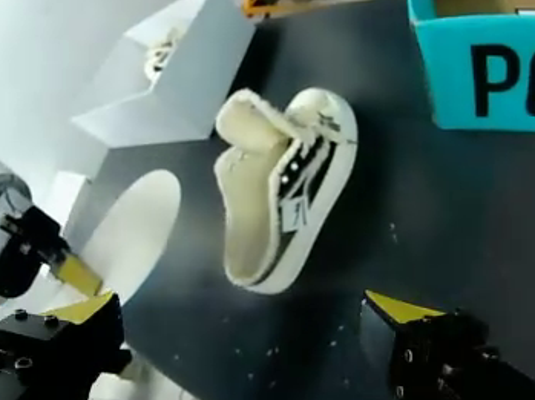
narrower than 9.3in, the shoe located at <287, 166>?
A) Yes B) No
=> A)
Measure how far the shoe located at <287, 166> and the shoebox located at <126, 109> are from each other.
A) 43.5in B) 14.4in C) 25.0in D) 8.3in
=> B)
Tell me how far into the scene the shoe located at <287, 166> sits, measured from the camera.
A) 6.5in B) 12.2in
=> B)
